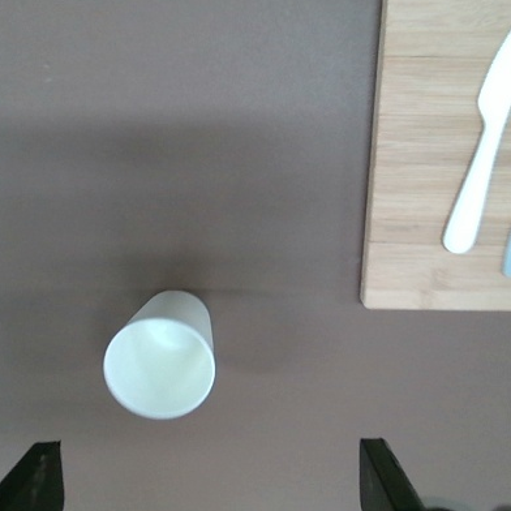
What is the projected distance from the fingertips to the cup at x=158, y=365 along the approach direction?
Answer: 8.3 inches
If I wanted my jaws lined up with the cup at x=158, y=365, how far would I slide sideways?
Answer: left by 2.0 inches
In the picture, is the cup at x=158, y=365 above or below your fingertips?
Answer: above
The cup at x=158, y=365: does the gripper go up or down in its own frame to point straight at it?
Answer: down
